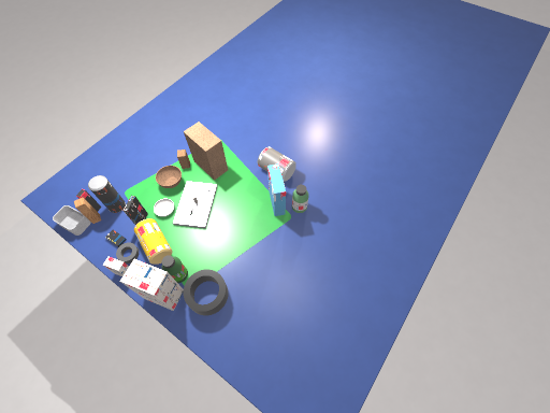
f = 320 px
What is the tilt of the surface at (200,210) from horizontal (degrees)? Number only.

0

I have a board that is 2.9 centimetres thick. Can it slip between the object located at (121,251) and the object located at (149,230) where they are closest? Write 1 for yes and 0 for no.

0

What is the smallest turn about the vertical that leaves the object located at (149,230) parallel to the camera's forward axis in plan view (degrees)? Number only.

33

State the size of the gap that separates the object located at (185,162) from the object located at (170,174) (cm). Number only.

2.1

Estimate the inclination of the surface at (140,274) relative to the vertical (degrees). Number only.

90

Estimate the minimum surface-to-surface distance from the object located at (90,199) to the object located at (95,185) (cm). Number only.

2.4

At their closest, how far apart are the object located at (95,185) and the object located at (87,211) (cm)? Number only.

3.0

